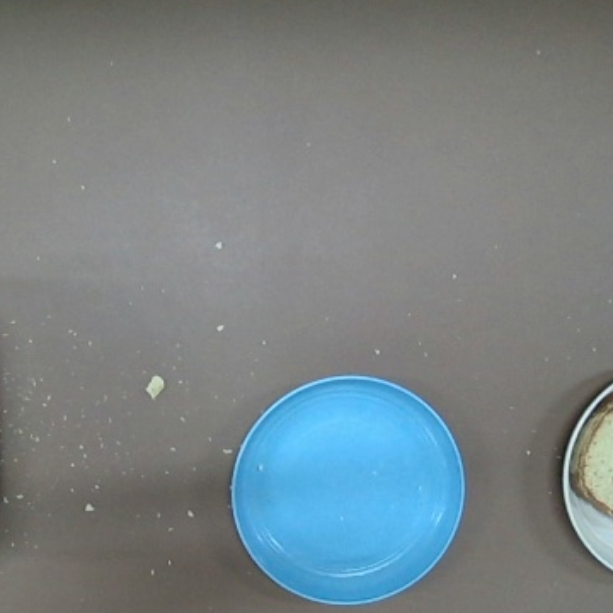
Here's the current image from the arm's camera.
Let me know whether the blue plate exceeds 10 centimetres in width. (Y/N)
Y

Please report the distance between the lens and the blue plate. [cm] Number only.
57.6

